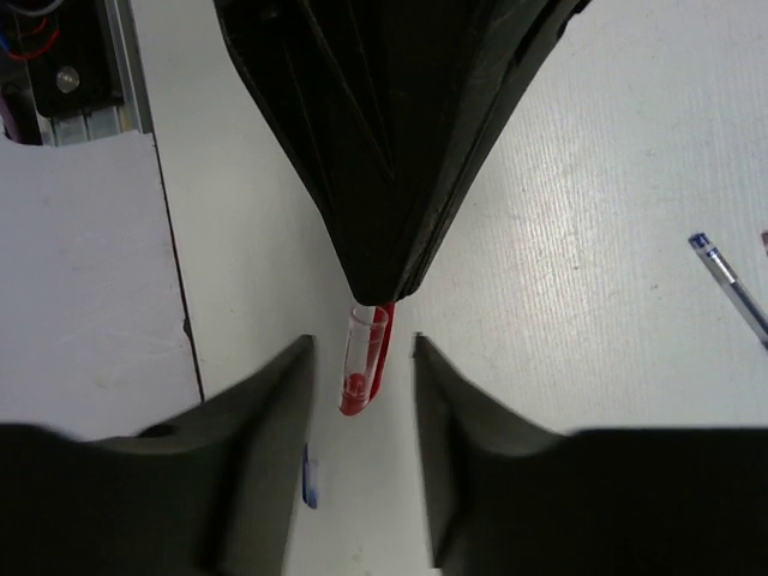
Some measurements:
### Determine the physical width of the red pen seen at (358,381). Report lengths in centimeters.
roughly 1.1 cm

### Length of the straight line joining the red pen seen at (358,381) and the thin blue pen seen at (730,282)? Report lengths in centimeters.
roughly 29.6 cm

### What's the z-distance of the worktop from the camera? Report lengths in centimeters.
roughly 32.3 cm

